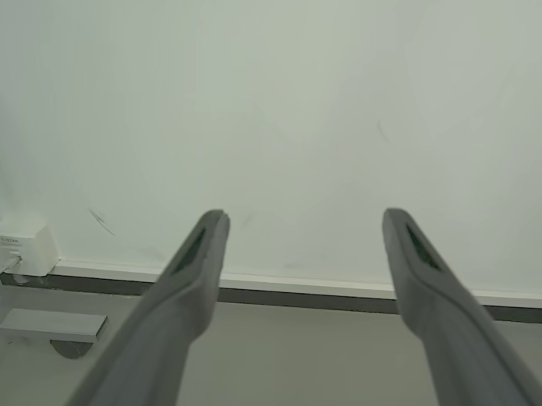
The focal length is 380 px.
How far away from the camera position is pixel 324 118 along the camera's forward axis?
55.0 centimetres

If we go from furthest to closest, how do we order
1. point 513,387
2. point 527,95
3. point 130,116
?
1. point 130,116
2. point 527,95
3. point 513,387

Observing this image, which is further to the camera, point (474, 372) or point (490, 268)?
point (490, 268)

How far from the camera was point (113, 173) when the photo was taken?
0.643 metres

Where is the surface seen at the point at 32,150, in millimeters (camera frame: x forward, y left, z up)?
(639, 390, 87)

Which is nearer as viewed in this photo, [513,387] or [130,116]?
[513,387]

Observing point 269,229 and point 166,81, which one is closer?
point 166,81

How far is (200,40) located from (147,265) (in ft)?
1.414

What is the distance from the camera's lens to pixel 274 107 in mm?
552

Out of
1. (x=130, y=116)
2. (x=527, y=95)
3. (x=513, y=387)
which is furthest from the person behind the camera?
(x=130, y=116)

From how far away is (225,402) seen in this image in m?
0.600

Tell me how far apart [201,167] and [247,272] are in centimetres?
22.6

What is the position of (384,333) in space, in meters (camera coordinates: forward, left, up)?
(0.703, -0.213, -0.243)

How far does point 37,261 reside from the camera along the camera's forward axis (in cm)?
70.9

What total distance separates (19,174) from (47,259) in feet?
0.541

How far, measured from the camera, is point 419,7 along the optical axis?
45.9 centimetres

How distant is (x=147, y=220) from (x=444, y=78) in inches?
20.91

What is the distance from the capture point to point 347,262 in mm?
689

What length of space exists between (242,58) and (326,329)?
49.6 centimetres

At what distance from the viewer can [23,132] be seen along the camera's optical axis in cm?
62.4

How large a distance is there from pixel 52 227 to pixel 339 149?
541 mm

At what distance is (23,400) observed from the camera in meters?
0.601

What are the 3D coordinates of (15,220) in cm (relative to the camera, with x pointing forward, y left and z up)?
(71.3, 46.3, -3.1)
